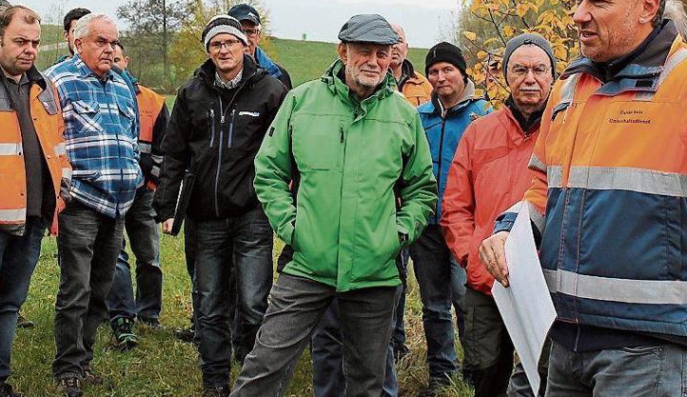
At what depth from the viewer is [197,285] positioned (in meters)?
5.82

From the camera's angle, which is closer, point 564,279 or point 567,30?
point 564,279

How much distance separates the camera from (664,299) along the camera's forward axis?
8.88 ft

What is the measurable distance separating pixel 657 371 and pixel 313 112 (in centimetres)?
228

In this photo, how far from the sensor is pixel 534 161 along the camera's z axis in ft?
11.3

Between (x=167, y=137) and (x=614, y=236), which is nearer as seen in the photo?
(x=614, y=236)

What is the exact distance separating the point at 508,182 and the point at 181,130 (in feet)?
6.93

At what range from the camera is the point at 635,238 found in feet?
8.92

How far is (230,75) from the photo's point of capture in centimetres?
538

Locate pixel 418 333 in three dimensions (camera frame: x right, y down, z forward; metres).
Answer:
(0.67, 1.20, 7.74)

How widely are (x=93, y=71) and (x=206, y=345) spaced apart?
204cm

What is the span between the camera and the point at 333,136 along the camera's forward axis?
437 centimetres

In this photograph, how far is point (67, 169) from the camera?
18.3 feet

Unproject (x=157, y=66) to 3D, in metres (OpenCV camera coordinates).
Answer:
(-9.35, -6.65, 43.06)

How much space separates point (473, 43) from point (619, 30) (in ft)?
14.2

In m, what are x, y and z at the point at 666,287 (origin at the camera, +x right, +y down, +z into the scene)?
(1.01, 0.28, 2.70)

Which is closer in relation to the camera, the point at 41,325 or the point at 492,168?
the point at 492,168

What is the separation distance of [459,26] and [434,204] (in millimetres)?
28280

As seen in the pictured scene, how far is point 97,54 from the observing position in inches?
230

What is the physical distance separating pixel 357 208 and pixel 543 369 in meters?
1.36

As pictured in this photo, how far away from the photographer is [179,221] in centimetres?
542

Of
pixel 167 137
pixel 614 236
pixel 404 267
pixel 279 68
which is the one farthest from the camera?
pixel 279 68

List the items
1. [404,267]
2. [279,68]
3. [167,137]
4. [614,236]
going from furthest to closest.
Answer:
[279,68]
[167,137]
[404,267]
[614,236]
